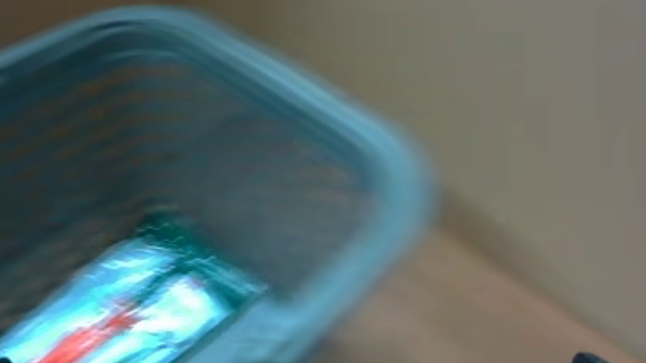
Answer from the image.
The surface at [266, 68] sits 36.4cm from the camera.
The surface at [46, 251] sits 43.4cm from the camera.
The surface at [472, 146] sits 56.4cm from the camera.
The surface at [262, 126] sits 38.6cm from the camera.
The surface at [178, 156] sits 47.0cm from the camera.
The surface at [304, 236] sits 42.1cm from the camera.
